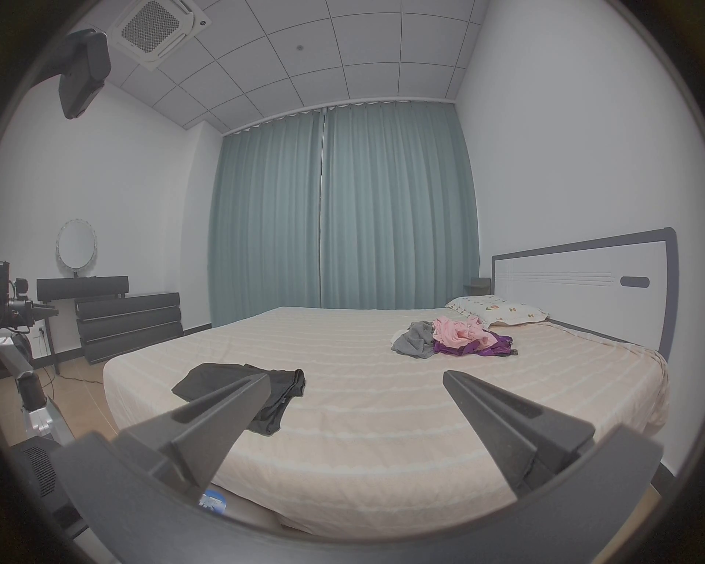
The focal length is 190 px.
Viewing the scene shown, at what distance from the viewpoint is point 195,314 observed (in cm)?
200.5

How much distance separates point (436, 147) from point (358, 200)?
1104 millimetres

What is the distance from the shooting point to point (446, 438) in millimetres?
260

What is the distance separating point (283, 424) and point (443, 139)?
269.2 centimetres

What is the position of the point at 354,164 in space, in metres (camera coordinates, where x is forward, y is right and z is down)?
(1.912, 0.034, -1.306)

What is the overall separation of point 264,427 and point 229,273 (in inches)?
94.62

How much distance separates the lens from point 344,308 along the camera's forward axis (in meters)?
1.984

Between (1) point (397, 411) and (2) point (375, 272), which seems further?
(2) point (375, 272)

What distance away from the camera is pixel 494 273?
4.750 ft

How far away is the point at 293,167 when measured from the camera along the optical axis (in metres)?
2.019

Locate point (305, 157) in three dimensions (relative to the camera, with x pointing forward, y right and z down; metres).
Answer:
(1.991, -0.555, -1.492)

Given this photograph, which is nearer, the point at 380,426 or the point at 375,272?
the point at 380,426

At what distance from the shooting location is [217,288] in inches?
88.27

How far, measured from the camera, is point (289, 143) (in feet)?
6.625

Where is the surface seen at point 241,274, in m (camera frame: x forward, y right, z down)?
(2.174, -1.377, -0.100)

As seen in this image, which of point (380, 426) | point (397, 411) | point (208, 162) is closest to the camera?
point (380, 426)

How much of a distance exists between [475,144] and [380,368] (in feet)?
7.620

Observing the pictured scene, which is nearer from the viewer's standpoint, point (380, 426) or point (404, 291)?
point (380, 426)

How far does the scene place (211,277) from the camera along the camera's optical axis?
7.387ft

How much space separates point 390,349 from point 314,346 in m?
0.312

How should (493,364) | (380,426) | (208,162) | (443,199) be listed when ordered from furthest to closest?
(208,162), (443,199), (493,364), (380,426)

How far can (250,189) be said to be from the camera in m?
2.120

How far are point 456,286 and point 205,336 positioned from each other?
2.118m
